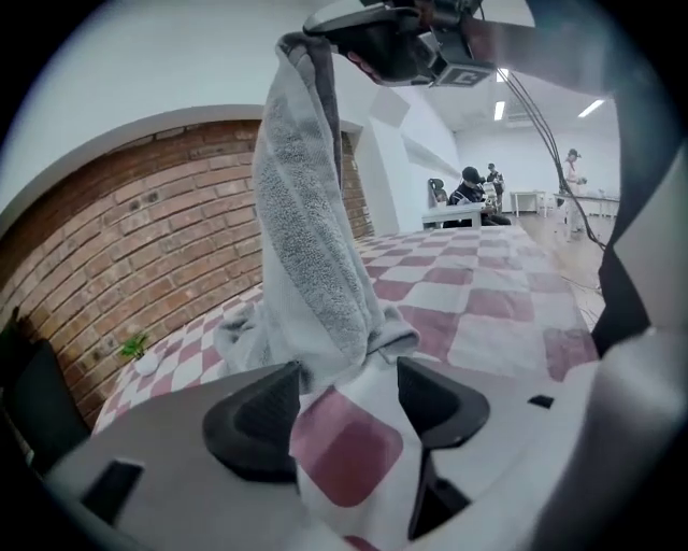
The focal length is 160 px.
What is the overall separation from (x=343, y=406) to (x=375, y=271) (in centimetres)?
29.7

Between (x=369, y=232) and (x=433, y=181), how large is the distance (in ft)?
5.529

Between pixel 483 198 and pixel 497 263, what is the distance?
181.5cm

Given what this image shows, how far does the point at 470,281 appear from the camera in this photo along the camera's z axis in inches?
8.85

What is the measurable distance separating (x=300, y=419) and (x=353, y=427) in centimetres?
4.9

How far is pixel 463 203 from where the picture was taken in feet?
4.437

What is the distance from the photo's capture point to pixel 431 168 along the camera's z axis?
2.023 metres

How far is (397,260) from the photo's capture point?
1.324 ft

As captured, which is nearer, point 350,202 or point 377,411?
point 377,411

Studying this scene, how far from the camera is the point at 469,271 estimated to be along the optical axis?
25.3 cm

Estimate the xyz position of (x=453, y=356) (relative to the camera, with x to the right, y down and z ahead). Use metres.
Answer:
(0.100, 0.074, 0.128)

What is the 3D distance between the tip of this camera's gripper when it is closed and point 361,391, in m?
0.052

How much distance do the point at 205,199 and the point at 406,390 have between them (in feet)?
2.413

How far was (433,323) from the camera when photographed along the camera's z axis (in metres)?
0.177

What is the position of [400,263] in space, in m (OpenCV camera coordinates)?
(0.131, -0.037, 0.385)

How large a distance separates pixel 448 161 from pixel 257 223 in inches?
139.19

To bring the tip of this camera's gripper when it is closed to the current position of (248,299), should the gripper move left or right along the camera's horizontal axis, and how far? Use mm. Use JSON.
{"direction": "left", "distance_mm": 315}

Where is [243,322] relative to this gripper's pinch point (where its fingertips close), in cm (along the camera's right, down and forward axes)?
(-17.9, 1.9, 12.6)

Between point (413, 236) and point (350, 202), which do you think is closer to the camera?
point (413, 236)

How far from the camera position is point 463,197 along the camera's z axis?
135.0 cm

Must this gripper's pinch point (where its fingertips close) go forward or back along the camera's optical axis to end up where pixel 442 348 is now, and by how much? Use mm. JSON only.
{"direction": "forward", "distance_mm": 32}

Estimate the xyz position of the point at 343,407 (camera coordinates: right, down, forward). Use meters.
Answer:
(-0.003, 0.111, 0.117)

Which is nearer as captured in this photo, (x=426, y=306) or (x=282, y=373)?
(x=282, y=373)

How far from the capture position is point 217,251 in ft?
1.609

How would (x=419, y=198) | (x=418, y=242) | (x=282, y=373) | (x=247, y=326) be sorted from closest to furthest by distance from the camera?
(x=282, y=373)
(x=247, y=326)
(x=418, y=242)
(x=419, y=198)

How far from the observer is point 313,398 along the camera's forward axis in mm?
131

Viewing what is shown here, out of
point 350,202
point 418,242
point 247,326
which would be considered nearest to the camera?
point 247,326
